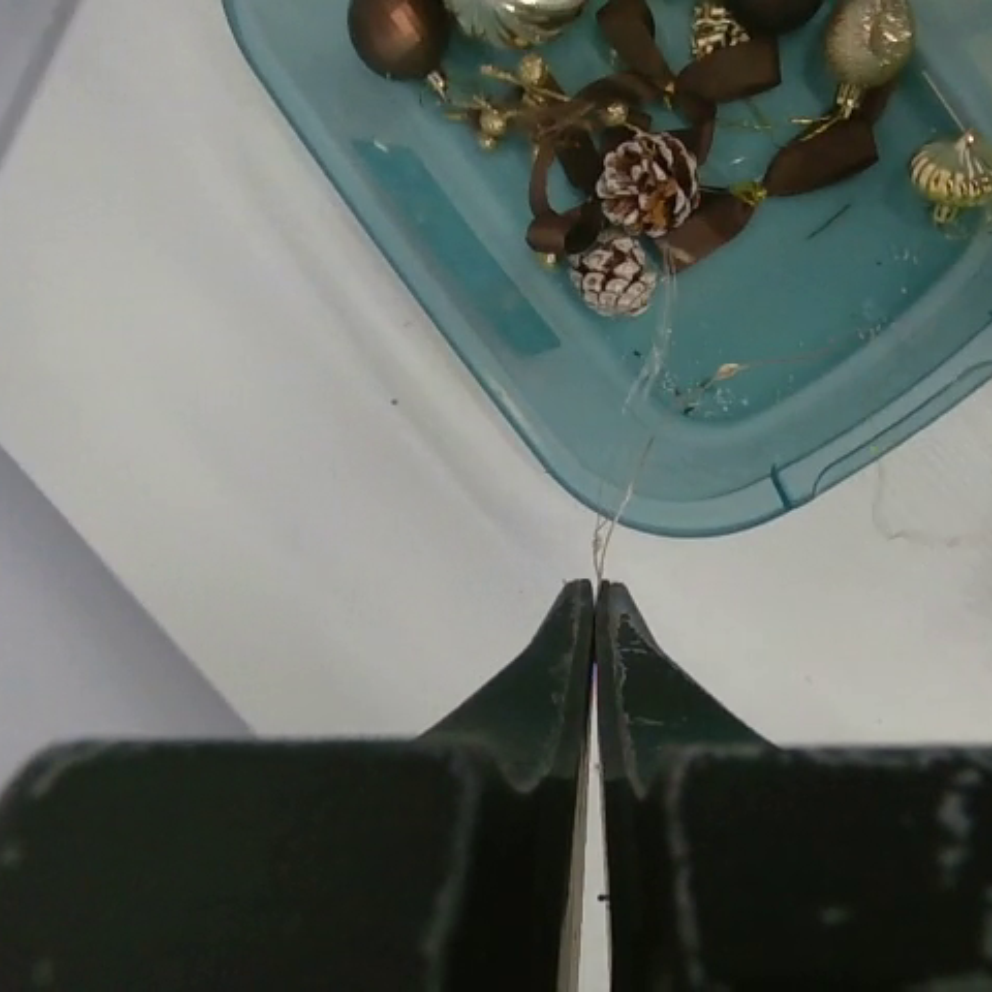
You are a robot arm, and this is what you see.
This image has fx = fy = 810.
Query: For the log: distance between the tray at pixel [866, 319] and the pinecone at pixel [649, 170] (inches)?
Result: 4.7 inches
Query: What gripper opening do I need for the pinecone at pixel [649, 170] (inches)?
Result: 1.7 inches
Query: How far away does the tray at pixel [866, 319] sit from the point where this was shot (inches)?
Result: 14.6 inches
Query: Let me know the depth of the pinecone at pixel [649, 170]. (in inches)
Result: 13.6 inches
